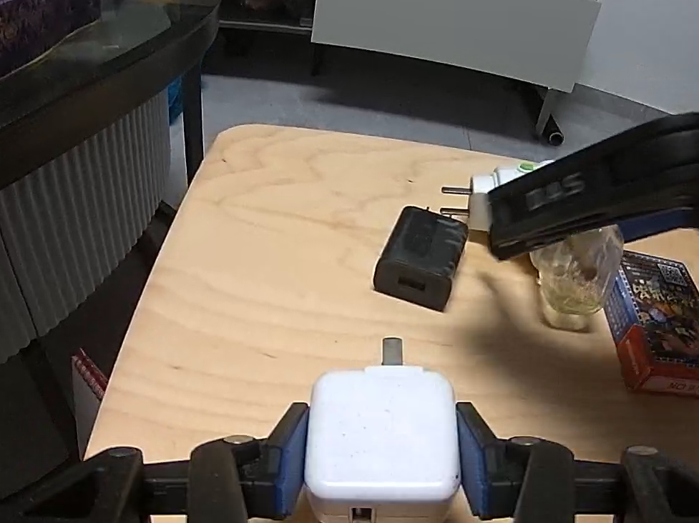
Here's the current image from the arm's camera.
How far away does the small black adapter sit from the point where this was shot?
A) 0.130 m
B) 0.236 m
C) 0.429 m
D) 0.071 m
B
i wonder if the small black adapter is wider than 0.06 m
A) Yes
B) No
B
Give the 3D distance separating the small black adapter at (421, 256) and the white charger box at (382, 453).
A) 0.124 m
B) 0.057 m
A
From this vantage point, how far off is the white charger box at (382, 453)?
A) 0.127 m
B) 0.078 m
A
